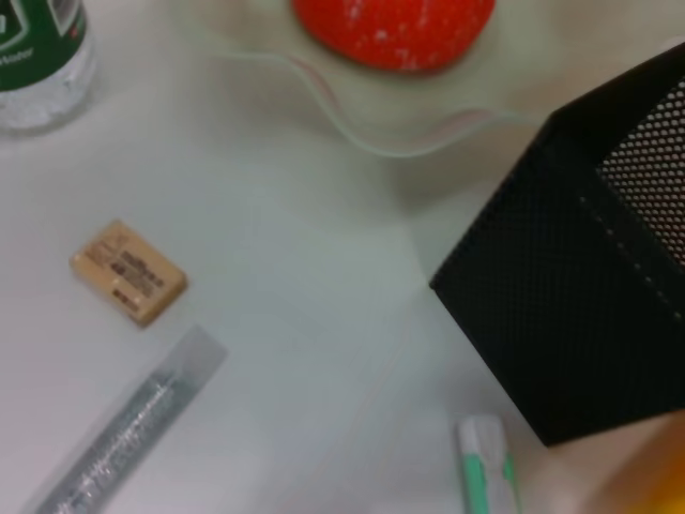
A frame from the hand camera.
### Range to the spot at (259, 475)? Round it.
The distance between the lens and the spot at (259, 475) is 21 cm.

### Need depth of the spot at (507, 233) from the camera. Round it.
The camera is separated from the spot at (507, 233) by 18 cm.

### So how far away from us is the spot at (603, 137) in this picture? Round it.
The spot at (603, 137) has a depth from the camera of 19 cm.

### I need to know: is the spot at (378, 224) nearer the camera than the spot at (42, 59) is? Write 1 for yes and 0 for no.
0

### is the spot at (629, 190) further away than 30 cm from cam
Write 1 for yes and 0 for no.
0

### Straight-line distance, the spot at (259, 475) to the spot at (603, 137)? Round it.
Measured in 3D, the distance from the spot at (259, 475) to the spot at (603, 137) is 15 cm.

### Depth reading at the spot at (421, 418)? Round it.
Measured from the camera, the spot at (421, 418) is 22 cm away.

